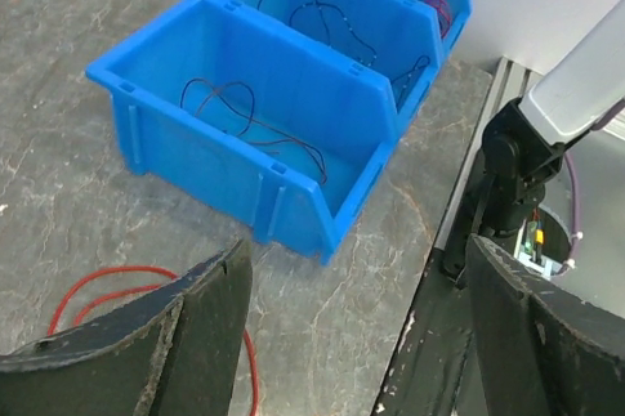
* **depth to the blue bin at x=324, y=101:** 50.3 centimetres
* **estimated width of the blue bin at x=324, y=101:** 24.9 centimetres
